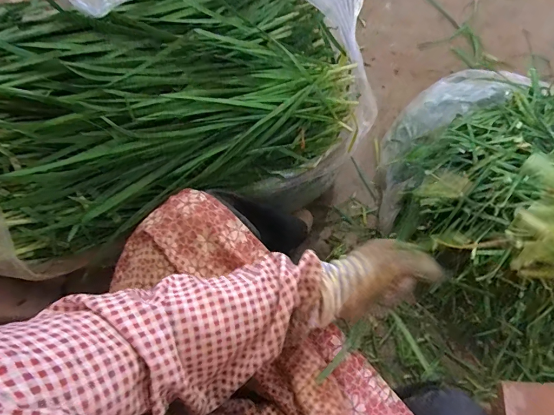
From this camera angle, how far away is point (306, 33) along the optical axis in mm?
577

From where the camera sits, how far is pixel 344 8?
0.537 meters

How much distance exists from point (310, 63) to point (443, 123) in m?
0.356

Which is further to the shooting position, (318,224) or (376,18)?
(376,18)

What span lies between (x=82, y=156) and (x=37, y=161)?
1.96 inches

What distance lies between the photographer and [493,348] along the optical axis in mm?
749

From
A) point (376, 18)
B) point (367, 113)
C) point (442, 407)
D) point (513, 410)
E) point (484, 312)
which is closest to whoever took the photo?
point (513, 410)

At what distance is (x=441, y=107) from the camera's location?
2.624ft

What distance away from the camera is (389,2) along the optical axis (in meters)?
1.136

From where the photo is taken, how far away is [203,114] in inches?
19.90

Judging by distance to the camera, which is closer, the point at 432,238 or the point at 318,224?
the point at 432,238

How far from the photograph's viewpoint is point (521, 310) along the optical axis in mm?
710

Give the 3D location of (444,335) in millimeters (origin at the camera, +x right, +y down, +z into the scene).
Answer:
(352, 268, 801)

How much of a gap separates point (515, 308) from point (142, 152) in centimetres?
69.4

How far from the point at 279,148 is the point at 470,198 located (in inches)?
15.62

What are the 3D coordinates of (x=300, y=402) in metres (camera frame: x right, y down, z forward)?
(0.025, 0.205, 0.404)

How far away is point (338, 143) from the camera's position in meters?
0.593

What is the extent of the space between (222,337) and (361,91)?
1.447 feet

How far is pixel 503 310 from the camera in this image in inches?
28.02

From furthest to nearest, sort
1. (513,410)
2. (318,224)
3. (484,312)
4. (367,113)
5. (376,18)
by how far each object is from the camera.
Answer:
(376,18), (318,224), (484,312), (367,113), (513,410)

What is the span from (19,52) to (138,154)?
16.6 cm

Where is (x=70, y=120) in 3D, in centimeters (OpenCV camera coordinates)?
(-23.4, -9.8, 45.8)
